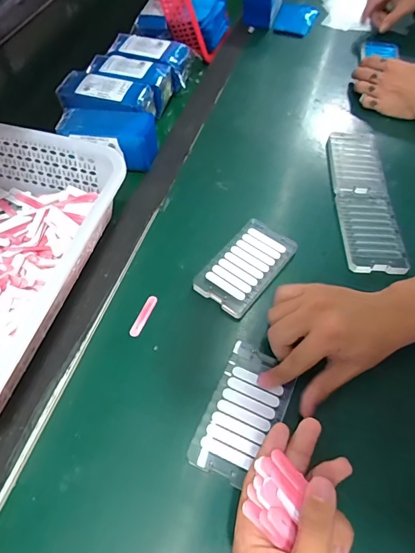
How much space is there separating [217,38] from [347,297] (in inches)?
23.34

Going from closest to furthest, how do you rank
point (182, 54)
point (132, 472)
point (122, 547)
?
1. point (122, 547)
2. point (132, 472)
3. point (182, 54)

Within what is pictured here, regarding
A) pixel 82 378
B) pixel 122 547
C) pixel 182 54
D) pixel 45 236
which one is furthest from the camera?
pixel 182 54

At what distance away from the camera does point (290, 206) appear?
53.1 centimetres

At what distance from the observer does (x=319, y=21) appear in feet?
2.734

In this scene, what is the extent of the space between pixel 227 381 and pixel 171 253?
0.169m

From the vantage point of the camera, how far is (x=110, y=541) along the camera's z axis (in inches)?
12.42

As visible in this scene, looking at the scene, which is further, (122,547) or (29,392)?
(29,392)

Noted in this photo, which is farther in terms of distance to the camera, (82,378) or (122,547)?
(82,378)

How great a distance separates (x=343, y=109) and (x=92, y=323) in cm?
53.4

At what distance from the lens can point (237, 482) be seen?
33.2 cm

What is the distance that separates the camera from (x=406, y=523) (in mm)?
327

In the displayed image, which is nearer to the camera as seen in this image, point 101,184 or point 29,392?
point 29,392

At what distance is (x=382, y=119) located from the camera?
0.637m

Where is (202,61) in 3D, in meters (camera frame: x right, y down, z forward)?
(-0.009, -0.386, 0.706)

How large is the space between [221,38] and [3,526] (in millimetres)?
798

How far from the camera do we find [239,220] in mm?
498

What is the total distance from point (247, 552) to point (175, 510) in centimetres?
8.6

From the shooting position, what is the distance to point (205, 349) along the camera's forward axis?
1.345 feet

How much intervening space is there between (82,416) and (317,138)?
1.672 feet

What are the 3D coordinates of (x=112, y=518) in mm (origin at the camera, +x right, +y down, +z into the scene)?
(-79, 200, 325)

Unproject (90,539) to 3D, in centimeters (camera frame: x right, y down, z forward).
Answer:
(-9.4, 21.1, 31.6)

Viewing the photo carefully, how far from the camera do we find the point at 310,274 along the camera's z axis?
470 mm
